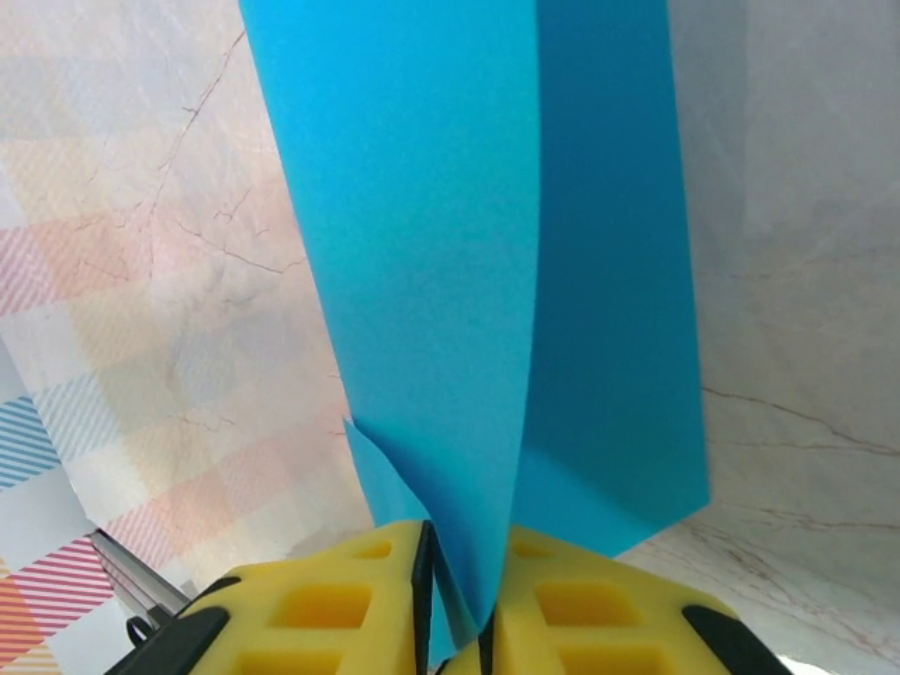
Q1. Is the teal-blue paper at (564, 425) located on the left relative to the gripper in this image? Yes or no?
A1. No

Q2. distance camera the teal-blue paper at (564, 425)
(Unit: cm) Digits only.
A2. 8.2

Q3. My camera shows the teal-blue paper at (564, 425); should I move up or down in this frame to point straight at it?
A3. up

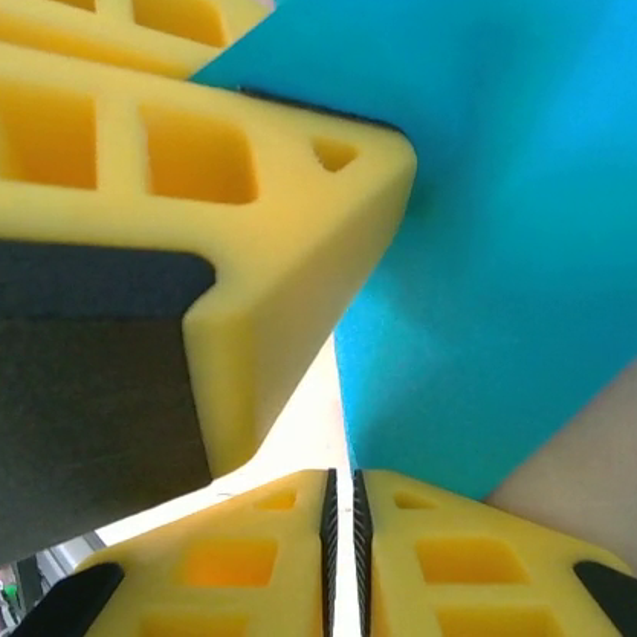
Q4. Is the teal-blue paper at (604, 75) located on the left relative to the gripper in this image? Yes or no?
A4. No

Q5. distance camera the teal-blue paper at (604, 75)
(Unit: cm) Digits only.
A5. 5.5

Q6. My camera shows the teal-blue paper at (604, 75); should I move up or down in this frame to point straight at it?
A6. up

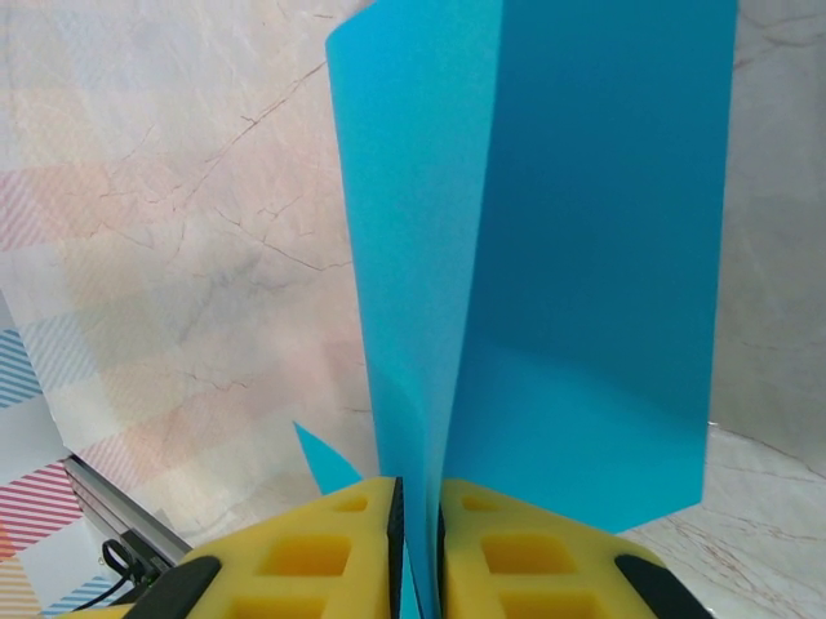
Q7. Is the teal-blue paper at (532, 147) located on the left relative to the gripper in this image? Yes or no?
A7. No

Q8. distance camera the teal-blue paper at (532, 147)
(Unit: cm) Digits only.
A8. 9.7

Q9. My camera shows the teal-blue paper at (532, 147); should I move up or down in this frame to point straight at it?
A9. up

